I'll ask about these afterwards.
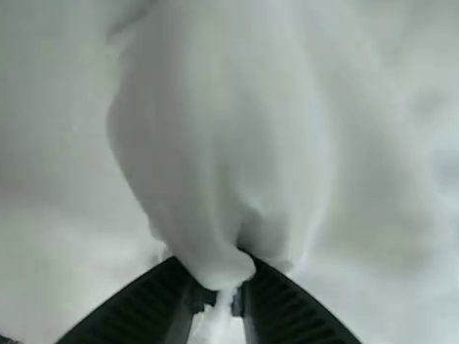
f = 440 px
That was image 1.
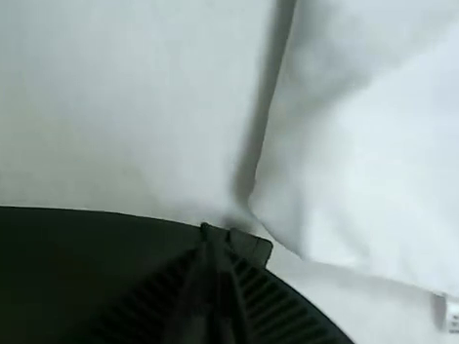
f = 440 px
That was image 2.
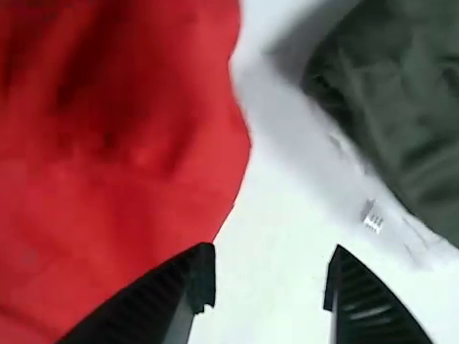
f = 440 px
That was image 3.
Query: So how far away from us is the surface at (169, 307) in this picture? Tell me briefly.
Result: 104 mm, roughly.
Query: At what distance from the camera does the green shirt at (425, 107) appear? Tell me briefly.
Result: I'd estimate 270 mm.
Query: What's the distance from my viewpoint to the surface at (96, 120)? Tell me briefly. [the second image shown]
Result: The camera is 189 mm from the surface at (96, 120).
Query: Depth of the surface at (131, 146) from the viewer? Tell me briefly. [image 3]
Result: Maybe 227 mm.
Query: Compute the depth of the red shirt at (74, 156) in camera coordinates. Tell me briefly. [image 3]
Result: 224 mm or so.
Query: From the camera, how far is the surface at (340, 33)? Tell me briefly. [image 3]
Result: 247 mm or so.
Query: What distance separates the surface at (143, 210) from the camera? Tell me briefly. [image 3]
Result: Estimated at 233 mm.
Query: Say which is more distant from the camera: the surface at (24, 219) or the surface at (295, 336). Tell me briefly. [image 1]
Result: The surface at (24, 219) is further.
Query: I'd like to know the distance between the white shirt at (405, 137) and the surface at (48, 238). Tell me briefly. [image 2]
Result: Around 145 mm, point to point.
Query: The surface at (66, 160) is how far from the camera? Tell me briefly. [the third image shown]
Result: Estimated at 223 mm.
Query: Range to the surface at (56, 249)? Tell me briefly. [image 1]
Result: Its depth is about 125 mm.
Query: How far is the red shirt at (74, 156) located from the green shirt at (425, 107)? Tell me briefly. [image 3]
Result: About 203 mm.
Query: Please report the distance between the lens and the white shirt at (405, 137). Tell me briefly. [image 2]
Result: That's 177 mm.
